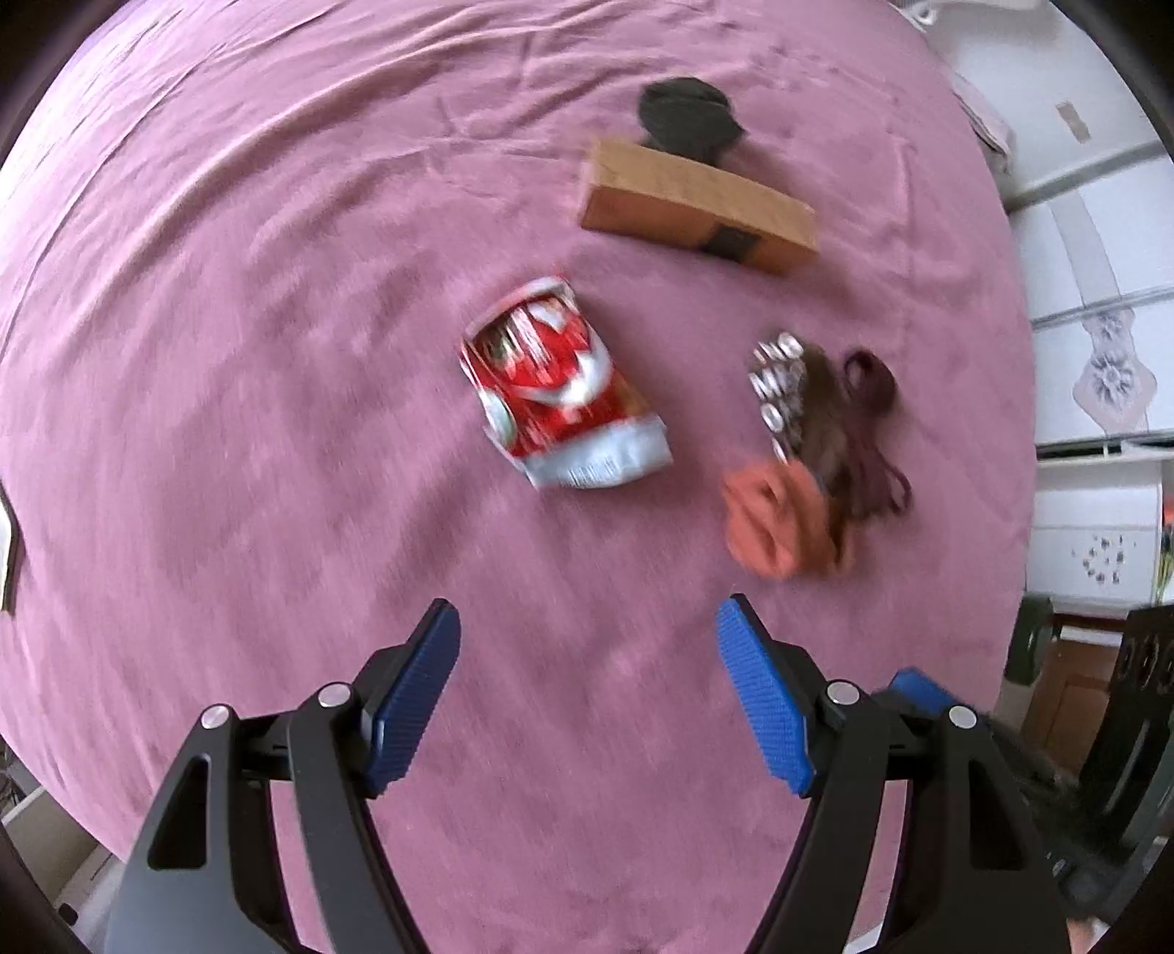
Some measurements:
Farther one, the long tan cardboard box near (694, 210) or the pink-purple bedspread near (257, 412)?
the long tan cardboard box

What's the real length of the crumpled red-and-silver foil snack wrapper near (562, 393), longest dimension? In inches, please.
about 3 inches

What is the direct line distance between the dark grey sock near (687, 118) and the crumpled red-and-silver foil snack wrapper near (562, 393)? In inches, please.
about 7 inches

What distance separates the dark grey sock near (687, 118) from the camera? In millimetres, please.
about 176 millimetres

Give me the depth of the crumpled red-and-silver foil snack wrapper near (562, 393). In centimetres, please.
about 16 centimetres

